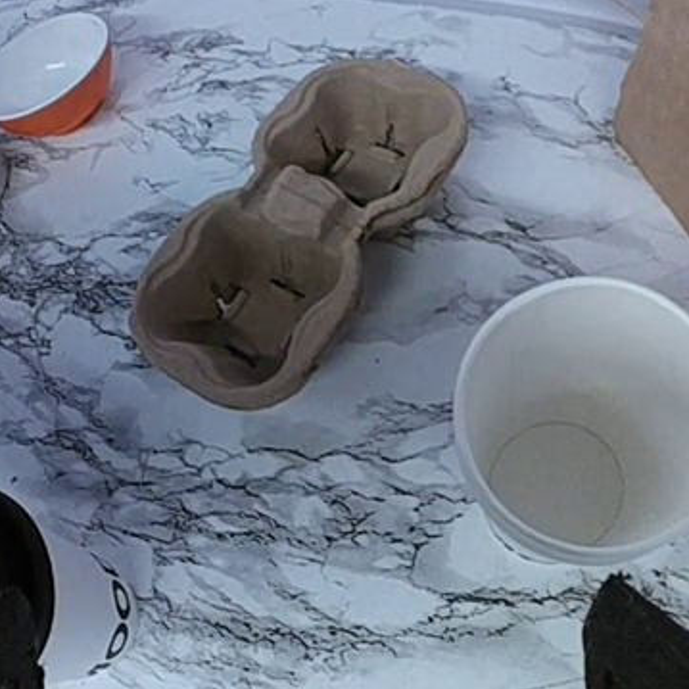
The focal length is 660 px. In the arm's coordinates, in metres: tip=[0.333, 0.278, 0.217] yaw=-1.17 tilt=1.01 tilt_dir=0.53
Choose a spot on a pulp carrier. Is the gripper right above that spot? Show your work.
Pulp carrier: pixel (302, 229)
Going straight down, the gripper lands at: (402, 647)
Error right in the picture ≈ -0.032 m
Error up in the picture ≈ 0.192 m
Picture right, in the arm's axes = (cos(yaw), sin(yaw)) = (cos(-1.17), sin(-1.17)) = (0.390, -0.921)
Picture up, in the arm's axes = (-sin(yaw), cos(yaw)) = (0.921, 0.390)
Move = error right × picture right + error up × picture up = -0.032 × (0.390, -0.921) + 0.192 × (0.921, 0.390) = (0.164, 0.104) m
New position = tip + move = (0.333, 0.278) + (0.164, 0.104) = (0.497, 0.382) m
Distance to move = √(0.164² + 0.104²) = 0.194 m
Lined up (within 0.02 m)? 0.194 ≥ 0.02, so no
